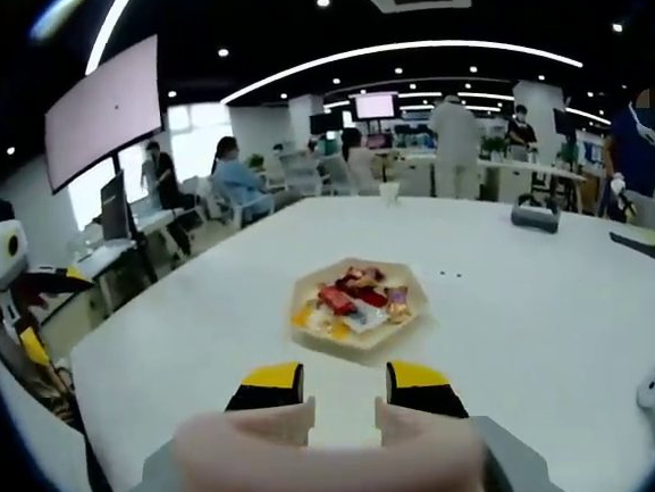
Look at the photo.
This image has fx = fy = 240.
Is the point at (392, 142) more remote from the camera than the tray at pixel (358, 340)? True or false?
True.
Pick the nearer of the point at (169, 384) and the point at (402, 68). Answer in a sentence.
The point at (169, 384) is nearer.
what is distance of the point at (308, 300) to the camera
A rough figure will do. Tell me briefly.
384 millimeters from the camera.
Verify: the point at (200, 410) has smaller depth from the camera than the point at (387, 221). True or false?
True.
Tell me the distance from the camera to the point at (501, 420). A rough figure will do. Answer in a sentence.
The depth is 145 millimeters.
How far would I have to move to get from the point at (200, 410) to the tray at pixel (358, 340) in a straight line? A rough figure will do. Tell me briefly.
roughly 224 millimeters
